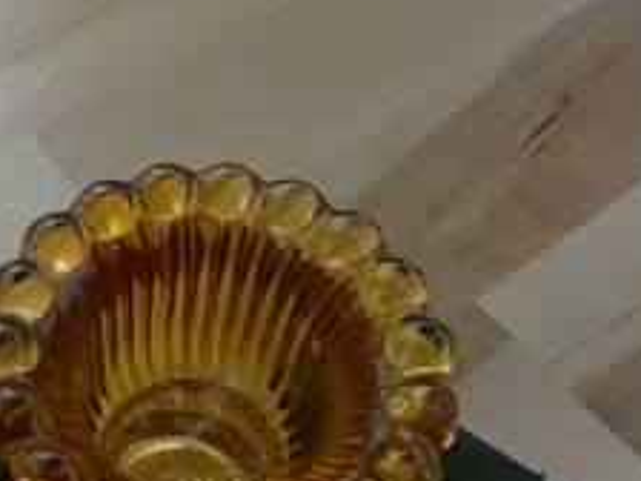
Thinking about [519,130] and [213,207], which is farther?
[519,130]

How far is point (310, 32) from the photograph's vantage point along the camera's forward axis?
0.769 feet

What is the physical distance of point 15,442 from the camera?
71 mm

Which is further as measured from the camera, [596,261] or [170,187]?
[596,261]

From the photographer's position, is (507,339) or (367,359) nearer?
(367,359)

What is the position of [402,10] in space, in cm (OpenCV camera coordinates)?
(1.9, -5.8, 24.5)

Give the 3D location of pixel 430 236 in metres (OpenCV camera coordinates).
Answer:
(0.022, -0.001, 0.207)

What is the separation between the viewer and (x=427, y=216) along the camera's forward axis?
8.27 inches

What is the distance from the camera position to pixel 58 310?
0.079 m

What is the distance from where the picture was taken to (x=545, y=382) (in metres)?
0.193

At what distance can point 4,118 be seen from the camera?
199 mm

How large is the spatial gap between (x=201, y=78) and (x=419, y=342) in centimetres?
15.1

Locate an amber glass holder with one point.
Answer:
(204, 410)

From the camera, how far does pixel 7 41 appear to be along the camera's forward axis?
0.212 meters

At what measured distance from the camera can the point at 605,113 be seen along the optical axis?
9.40 inches

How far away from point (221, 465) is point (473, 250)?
122 mm

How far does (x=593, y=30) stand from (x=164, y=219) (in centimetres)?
19.6

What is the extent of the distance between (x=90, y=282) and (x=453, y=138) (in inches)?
6.01
